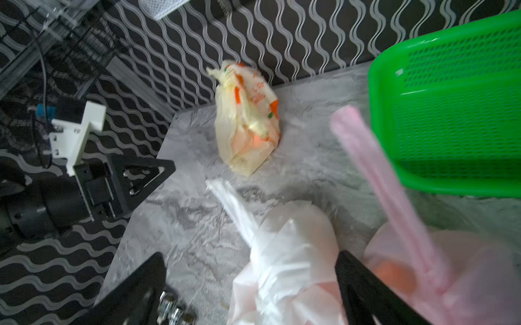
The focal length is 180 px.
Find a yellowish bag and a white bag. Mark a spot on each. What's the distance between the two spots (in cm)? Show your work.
Yellowish bag: at (247, 120), depth ≈ 39.6 cm
White bag: at (286, 291), depth ≈ 20.3 cm
Difference across the image ≈ 22.3 cm
Depth difference = 39.6 − 20.3 = 19.3 cm
Straight-line distance = √(difference across the image² + depth difference²) = √(22.3² + 19.3²) = 29.5 cm
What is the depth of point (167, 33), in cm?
54.0
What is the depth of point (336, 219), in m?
0.344
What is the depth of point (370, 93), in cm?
32.4
